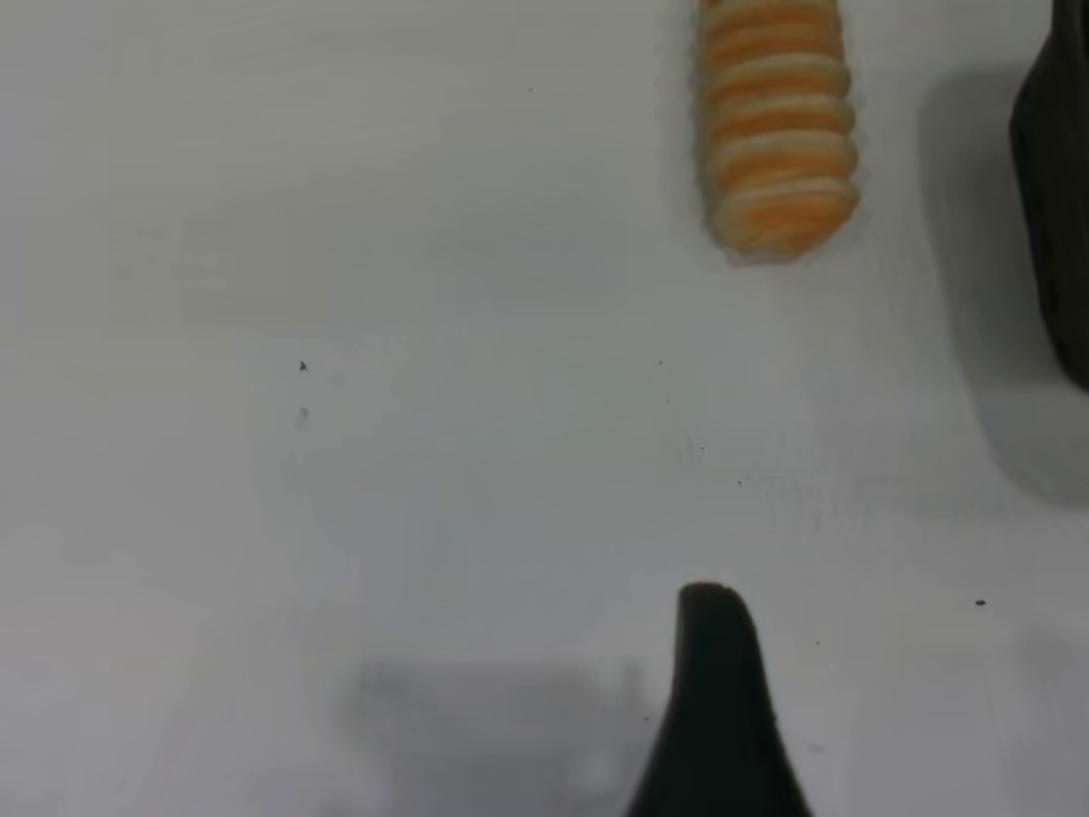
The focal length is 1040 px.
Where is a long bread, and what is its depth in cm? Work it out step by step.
Position in the image: (780, 121)
Opposite edges: (700, 131), (855, 123)
Apparent size = √((855 − 700)² + (131 − 123)²) = 155 px
True size ≈ 6.4 cm
Depth = focal length × true size ÷ apparent size = 1040 × 6.4 ÷ 155 = 42.9 cm
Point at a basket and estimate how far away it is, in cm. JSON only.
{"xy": [1057, 205], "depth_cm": 39.4}
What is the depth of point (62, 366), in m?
0.45
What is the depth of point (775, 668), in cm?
42.0
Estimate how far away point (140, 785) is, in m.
0.41
